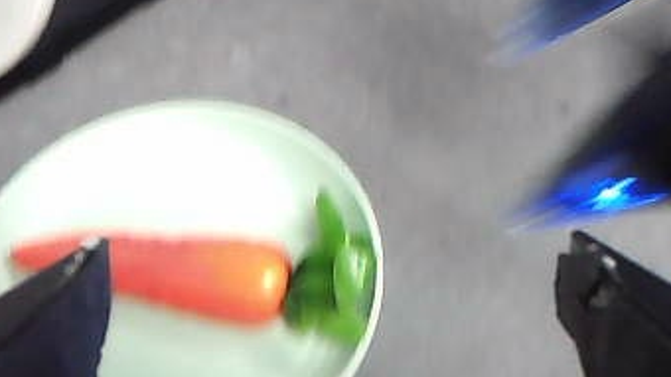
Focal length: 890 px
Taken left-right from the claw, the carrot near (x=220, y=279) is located 5.5 centimeters to the left.
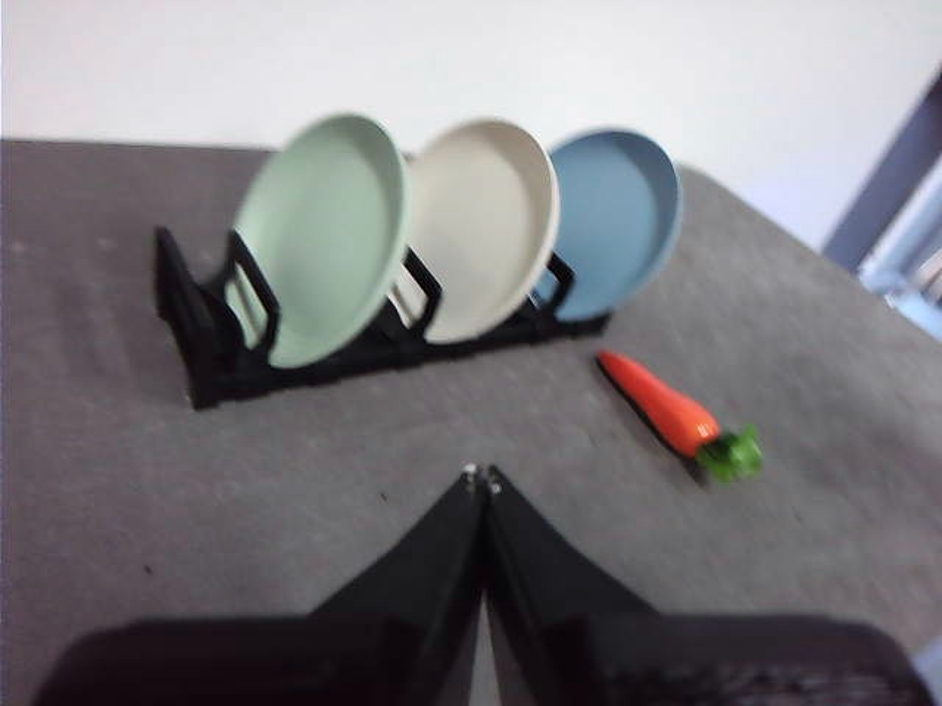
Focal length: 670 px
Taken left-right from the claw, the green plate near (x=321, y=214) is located 12.7 centimeters to the left.
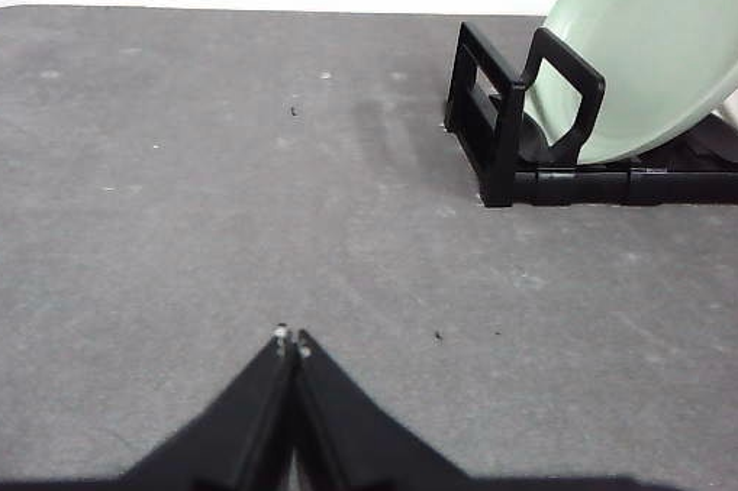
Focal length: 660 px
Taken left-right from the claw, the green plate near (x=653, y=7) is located 23.4 centimeters to the right.
